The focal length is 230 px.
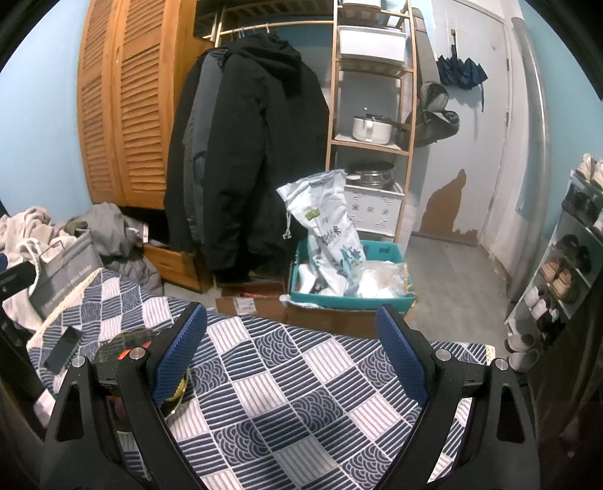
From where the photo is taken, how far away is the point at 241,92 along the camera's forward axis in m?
0.542

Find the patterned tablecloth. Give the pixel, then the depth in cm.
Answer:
(302, 396), 35.1 cm

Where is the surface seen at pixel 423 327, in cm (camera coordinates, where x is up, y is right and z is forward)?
(-38.6, 60.8, 90.4)

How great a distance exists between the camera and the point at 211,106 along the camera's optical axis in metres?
0.565

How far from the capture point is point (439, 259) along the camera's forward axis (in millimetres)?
1359

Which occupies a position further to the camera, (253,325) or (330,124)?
(330,124)

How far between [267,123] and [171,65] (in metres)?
0.424

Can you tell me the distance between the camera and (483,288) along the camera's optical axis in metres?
1.081

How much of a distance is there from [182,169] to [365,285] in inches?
25.84

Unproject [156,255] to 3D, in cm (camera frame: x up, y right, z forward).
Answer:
(-5.8, -65.7, 99.4)

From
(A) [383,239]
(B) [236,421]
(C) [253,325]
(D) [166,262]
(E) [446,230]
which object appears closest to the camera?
(B) [236,421]

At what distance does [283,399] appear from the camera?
1.126ft

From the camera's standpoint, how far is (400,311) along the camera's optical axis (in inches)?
23.54

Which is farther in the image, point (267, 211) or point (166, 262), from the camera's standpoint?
point (166, 262)

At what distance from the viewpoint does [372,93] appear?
0.838 metres

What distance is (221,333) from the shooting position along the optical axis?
1.457 feet

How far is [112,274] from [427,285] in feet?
4.797

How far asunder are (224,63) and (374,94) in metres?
0.657
